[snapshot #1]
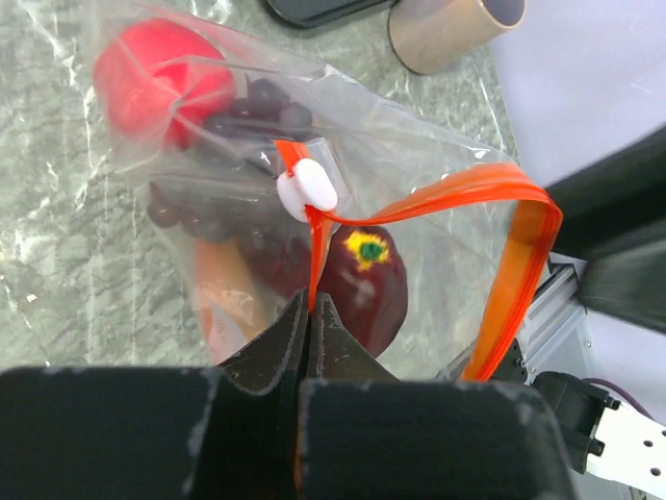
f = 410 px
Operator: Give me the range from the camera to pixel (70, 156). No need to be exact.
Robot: 0.29 metres
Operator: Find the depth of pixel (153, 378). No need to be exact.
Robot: 0.03 metres
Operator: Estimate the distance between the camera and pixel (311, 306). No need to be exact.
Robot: 0.13 metres
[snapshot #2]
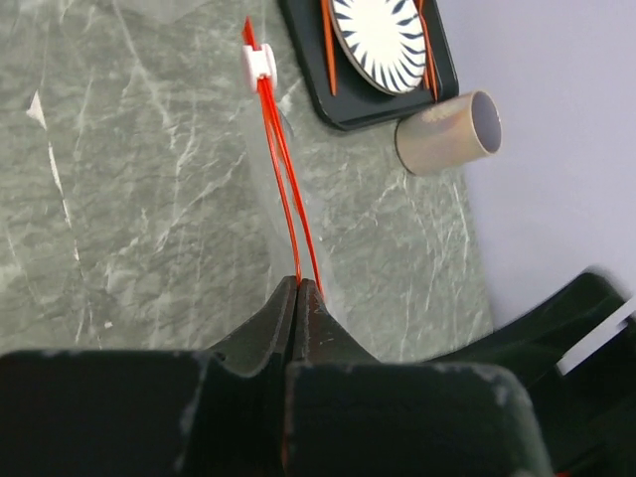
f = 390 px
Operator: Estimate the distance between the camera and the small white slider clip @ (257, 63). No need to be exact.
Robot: 0.12 metres
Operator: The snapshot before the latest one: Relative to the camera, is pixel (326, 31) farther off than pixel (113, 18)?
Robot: Yep
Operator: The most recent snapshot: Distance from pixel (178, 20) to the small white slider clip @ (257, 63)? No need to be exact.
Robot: 0.29 metres
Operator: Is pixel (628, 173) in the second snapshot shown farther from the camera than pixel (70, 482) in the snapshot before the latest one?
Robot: Yep
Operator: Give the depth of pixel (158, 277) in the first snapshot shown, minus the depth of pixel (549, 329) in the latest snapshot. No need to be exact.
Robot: 0.13 metres
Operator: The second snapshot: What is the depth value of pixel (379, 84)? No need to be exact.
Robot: 0.51 metres
